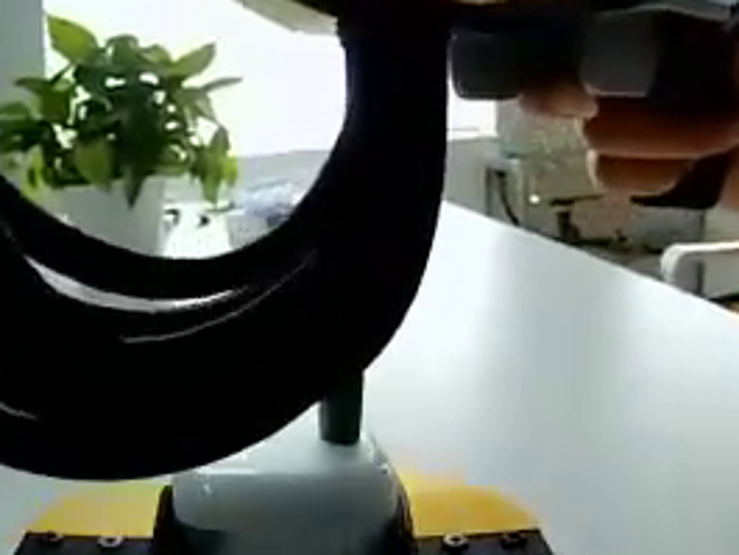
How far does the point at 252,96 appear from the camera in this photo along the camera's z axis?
7.031ft

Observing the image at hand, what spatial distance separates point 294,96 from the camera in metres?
2.175

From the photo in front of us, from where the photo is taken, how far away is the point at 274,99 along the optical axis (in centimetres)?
216.2

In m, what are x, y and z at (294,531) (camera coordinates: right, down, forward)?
(-0.010, 0.039, 0.085)

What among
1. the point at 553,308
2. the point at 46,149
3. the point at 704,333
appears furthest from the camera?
the point at 46,149

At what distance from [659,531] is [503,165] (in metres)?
2.083

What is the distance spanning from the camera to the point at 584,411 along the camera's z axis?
0.314 m

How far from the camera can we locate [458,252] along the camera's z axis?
2.510 feet

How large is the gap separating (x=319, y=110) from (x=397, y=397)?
6.536 ft

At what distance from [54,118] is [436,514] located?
0.799 metres

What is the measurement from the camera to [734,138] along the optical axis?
0.466 feet

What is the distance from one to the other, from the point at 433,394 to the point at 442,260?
382 millimetres

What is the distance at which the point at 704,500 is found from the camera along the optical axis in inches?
8.46

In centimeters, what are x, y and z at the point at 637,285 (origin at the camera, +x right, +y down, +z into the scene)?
(26.1, 1.4, 53.5)

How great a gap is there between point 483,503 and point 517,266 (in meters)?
0.589

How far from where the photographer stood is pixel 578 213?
7.114 feet

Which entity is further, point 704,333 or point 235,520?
point 704,333

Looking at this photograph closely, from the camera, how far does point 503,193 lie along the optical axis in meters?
2.212

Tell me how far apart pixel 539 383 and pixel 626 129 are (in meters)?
0.239

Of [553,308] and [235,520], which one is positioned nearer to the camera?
[235,520]

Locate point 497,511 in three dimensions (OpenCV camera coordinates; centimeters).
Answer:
(2.3, 4.1, 9.7)

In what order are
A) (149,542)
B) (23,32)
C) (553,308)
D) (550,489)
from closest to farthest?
(149,542) < (550,489) < (553,308) < (23,32)

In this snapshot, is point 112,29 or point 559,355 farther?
point 112,29
